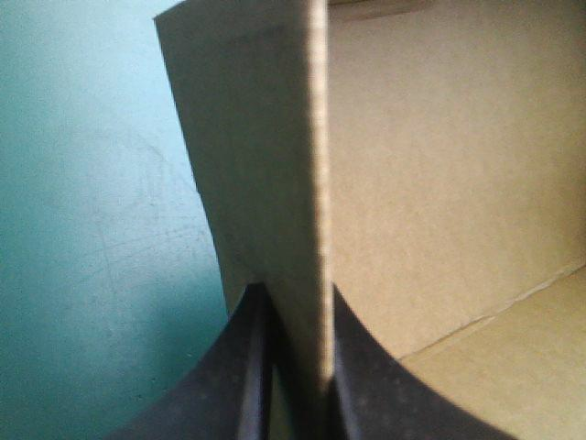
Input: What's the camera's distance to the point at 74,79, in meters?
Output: 0.396 meters
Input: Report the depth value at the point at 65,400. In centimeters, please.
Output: 30.3 centimeters
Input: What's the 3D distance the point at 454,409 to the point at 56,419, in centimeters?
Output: 31.3 centimeters
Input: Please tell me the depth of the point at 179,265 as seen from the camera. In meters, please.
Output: 0.365 meters
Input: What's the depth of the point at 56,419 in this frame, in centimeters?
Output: 29.7 centimeters
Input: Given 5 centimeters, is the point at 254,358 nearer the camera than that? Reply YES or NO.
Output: NO
